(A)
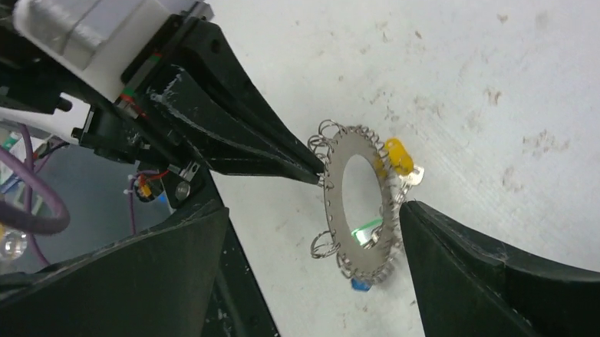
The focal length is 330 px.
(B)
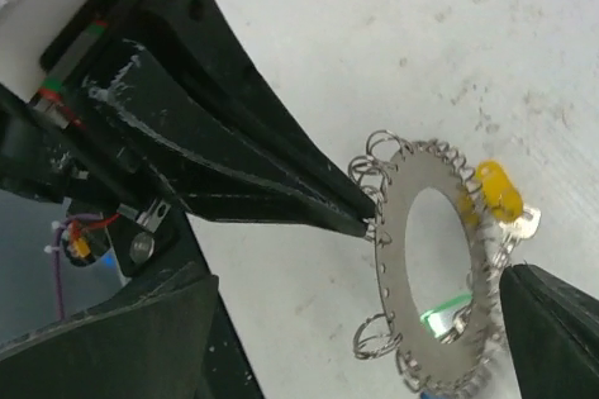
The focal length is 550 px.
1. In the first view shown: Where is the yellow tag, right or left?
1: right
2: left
1
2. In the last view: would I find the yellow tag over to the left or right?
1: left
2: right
2
